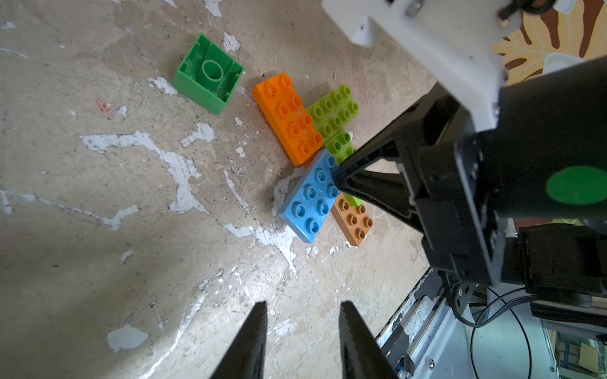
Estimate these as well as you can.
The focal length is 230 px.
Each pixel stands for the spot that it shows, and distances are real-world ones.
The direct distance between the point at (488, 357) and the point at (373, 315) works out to 11.8 inches.
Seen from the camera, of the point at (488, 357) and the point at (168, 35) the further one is the point at (488, 357).
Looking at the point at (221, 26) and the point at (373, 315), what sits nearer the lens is the point at (221, 26).
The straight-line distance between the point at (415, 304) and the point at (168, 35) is 13.7 inches.
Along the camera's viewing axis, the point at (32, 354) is 4.1 inches out.
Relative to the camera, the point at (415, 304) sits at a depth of 11.2 inches.
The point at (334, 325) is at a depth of 8.2 inches.
